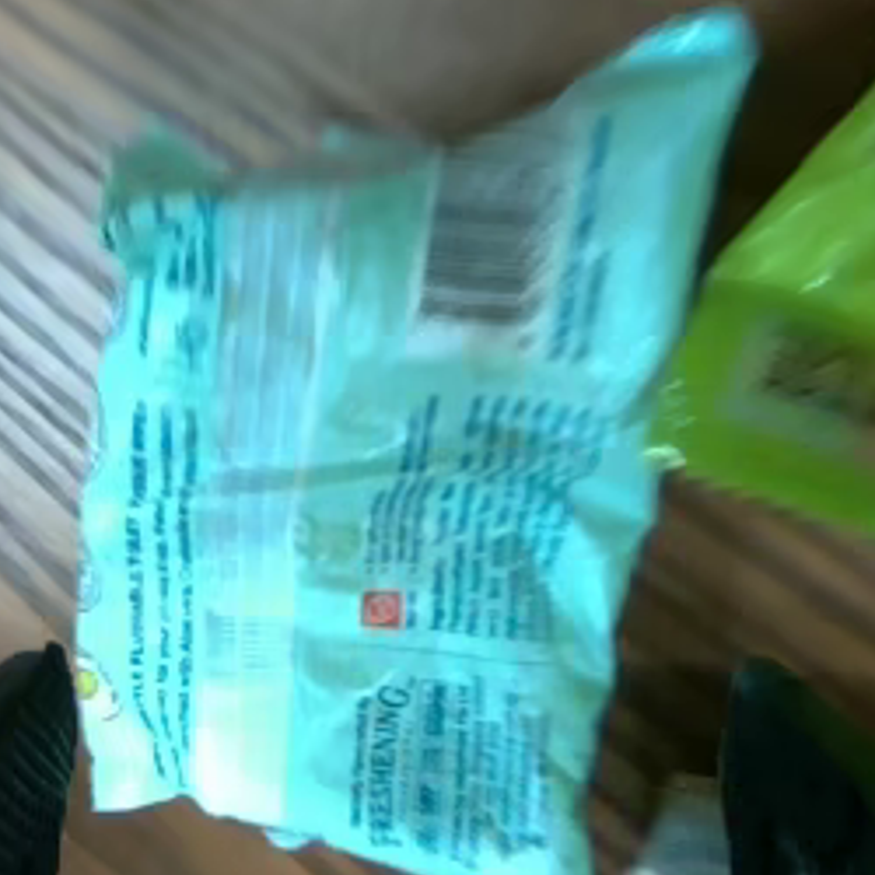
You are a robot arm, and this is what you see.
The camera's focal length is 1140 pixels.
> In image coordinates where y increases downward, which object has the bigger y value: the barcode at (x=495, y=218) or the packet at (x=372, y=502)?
the packet
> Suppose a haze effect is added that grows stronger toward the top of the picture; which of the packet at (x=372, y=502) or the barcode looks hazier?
the barcode
